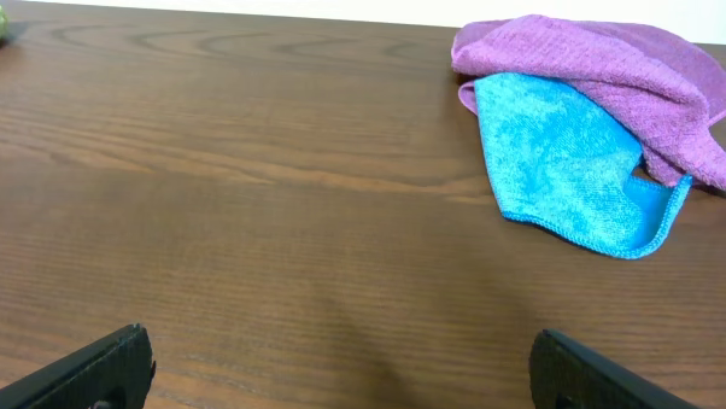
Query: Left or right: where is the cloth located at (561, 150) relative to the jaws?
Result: right
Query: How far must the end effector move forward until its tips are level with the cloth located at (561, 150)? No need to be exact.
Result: Approximately 25 centimetres.
